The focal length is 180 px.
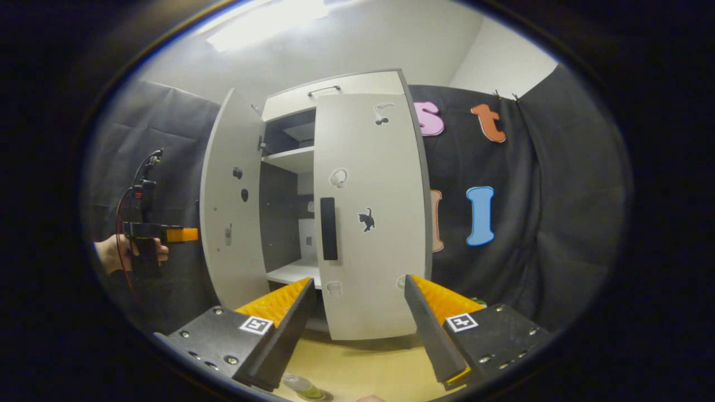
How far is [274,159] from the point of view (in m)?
0.552

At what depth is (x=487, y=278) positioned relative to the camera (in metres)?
0.728

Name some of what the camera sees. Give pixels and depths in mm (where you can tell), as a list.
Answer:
- wooden table [362, 368]
- white shelf [290, 159]: 568 mm
- cabinet [335, 92]
- bottle [301, 386]

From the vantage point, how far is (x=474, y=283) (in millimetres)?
747

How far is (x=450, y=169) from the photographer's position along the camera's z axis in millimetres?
747

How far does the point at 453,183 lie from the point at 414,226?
0.500 meters

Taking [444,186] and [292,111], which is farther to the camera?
[444,186]

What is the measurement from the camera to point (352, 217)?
0.409 meters

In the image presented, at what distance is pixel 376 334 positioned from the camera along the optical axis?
39.1 centimetres

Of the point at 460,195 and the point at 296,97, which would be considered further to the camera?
the point at 460,195

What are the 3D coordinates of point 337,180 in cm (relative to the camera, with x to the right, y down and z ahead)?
(-4.9, -6.8, 41.6)

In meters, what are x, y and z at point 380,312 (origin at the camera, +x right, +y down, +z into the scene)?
(0.058, 0.324, 0.394)

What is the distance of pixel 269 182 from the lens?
22.69 inches

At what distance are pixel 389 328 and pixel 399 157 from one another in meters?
0.523

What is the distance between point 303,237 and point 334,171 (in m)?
0.496

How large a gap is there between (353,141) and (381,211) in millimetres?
206

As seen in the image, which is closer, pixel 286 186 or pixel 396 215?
pixel 396 215

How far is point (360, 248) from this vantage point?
40.6cm
